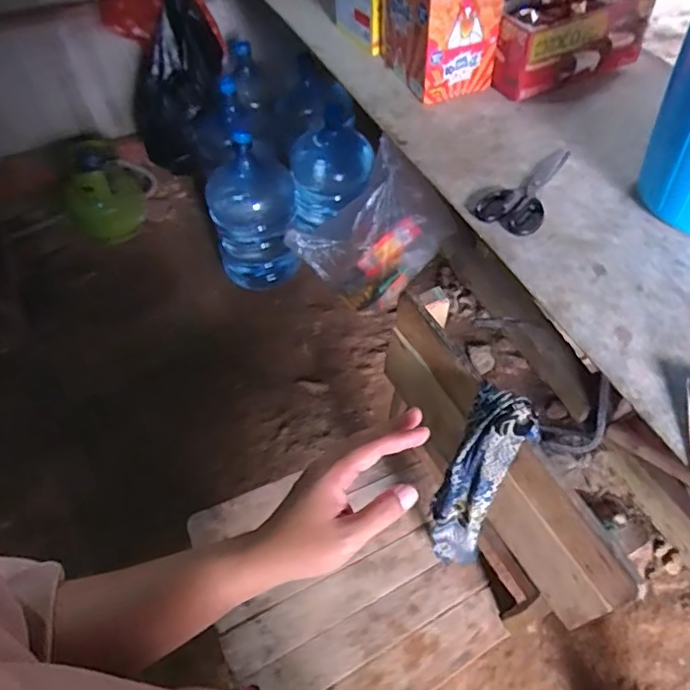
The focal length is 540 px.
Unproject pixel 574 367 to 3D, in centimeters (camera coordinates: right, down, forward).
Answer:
(58.8, 5.7, 141.3)

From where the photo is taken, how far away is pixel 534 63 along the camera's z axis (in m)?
0.82

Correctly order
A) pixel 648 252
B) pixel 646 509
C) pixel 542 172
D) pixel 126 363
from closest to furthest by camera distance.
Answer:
pixel 648 252, pixel 542 172, pixel 646 509, pixel 126 363

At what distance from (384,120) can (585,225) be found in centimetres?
37.6

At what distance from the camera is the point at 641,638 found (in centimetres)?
115.4

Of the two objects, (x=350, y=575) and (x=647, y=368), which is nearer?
(x=647, y=368)

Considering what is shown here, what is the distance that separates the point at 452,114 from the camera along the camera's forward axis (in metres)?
0.88

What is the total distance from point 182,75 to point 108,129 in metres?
0.64

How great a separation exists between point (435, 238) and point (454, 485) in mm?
555

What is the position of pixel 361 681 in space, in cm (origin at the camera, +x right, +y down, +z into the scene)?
(2.3, 47.5, 77.0)

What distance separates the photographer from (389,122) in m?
0.88

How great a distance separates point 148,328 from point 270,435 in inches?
25.49

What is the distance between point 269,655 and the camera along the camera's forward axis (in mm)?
790

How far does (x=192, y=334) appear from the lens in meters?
1.78

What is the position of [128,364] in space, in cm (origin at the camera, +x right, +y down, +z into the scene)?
(-69.5, 6.3, 172.9)

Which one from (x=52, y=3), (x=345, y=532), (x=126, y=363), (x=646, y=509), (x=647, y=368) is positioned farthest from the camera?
(x=52, y=3)

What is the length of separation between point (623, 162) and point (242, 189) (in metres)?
1.16

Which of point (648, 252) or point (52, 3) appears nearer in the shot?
point (648, 252)

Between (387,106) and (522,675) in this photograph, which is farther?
(522,675)

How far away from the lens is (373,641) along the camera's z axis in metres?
0.80

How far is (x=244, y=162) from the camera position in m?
1.59

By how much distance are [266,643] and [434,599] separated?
0.26 metres

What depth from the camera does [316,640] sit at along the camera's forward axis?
0.80 metres
